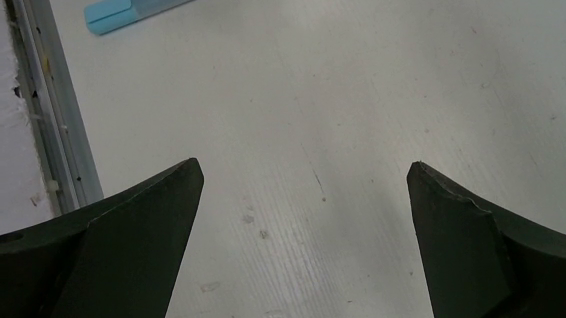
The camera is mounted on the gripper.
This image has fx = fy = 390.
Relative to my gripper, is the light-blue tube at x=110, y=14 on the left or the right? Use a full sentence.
The side of the gripper that the light-blue tube at x=110, y=14 is on is the left.
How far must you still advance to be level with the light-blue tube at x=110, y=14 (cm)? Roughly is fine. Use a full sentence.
The light-blue tube at x=110, y=14 lies ahead of the gripper tips, along the gripper axis, by 18 cm.
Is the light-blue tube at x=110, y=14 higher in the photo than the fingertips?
Yes.
